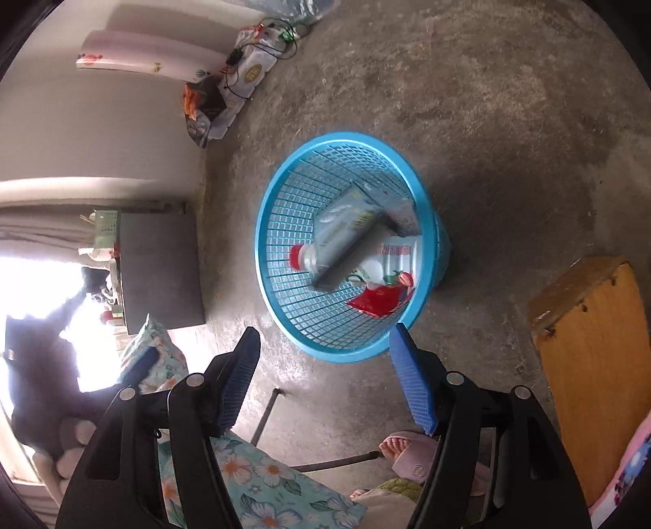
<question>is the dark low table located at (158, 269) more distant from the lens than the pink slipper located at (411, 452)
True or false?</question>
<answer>true</answer>
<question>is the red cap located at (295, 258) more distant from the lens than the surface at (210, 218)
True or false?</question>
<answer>false</answer>
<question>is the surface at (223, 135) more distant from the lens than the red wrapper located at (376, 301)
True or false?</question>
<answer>true</answer>
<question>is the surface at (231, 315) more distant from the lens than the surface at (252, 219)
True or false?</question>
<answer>true</answer>
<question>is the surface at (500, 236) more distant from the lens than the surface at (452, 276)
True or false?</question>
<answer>false</answer>
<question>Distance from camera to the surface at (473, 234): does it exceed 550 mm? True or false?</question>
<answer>false</answer>
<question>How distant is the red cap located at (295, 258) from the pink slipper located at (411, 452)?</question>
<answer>Around 413 mm, point to point.</answer>
